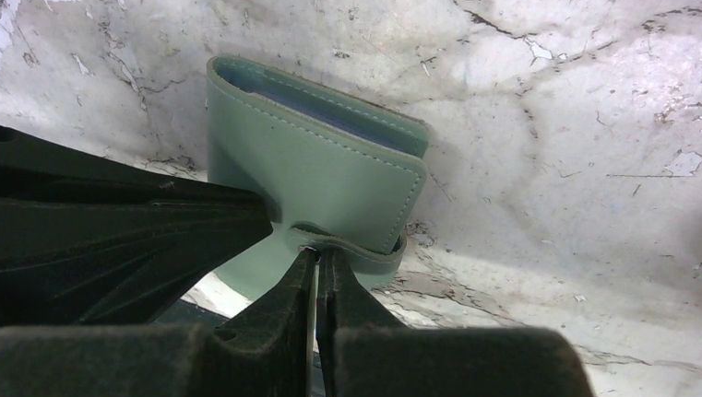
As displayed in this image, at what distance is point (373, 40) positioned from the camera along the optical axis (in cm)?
11.5

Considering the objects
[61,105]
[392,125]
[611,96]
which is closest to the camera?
[611,96]

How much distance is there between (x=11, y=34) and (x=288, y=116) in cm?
13.8

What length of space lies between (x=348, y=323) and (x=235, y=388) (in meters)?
0.041

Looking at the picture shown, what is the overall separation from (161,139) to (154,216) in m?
0.071

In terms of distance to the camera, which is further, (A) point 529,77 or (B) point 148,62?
(B) point 148,62

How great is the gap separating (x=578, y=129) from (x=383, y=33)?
6.0 cm

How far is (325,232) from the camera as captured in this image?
14.3cm

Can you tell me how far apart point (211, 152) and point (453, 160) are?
3.35 inches

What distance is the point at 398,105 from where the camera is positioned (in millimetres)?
124

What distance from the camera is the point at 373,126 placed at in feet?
0.413

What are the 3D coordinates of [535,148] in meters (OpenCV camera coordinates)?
(0.054, -0.014, 0.118)

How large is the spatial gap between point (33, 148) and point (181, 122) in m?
0.063

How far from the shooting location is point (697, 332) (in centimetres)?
13.6

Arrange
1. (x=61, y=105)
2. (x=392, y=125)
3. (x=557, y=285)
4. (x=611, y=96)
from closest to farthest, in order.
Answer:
(x=611, y=96), (x=392, y=125), (x=557, y=285), (x=61, y=105)

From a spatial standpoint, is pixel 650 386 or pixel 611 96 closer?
pixel 611 96

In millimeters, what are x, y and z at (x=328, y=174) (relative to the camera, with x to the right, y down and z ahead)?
(-7, -7, 125)

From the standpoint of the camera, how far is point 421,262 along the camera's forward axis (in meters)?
0.160

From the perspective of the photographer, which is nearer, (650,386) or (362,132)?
(362,132)

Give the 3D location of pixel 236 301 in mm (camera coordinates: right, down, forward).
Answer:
(-67, 60, 230)

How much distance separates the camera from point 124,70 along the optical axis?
153 millimetres

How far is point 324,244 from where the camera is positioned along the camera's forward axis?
0.459 ft

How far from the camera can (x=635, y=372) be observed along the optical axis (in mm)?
157
